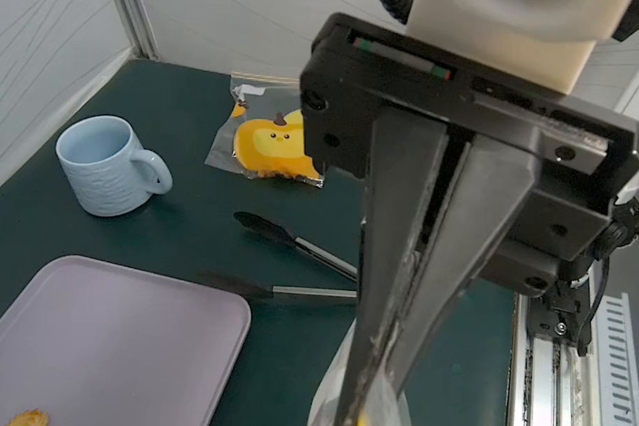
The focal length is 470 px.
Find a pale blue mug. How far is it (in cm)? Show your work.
Pixel: (116, 173)
Opposite edges: (69, 184), (141, 146)
Span in the image = √((141 − 69)² + (184 − 146)²) = 81 px
Physical span ≈ 9.6 cm
Distance = focal length × physical span / span in the image = 470 × 9.6 / 81 = 55.7 cm
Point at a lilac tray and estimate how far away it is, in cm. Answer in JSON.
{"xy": [112, 346], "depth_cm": 51.5}
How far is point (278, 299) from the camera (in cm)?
55.4
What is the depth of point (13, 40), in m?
0.664
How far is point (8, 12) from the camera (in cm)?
64.9
